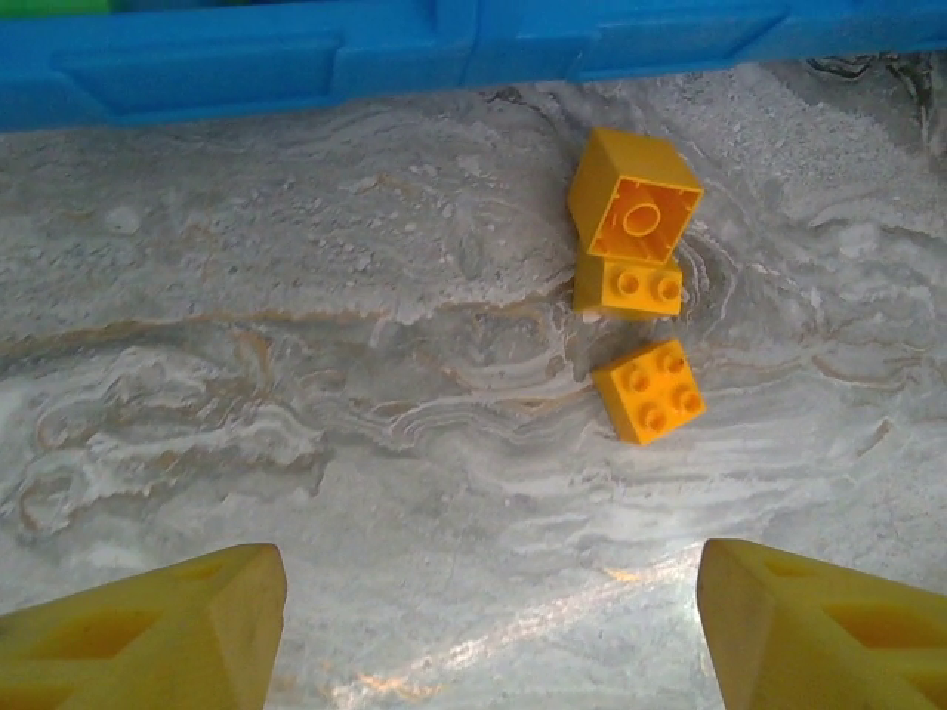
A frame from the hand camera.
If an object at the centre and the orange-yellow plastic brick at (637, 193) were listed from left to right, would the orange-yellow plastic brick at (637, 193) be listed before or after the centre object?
after
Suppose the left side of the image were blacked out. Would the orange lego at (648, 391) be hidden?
no
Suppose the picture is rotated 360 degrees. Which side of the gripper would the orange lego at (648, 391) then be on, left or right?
right
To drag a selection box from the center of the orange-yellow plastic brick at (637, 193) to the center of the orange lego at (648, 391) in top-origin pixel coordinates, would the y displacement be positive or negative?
positive
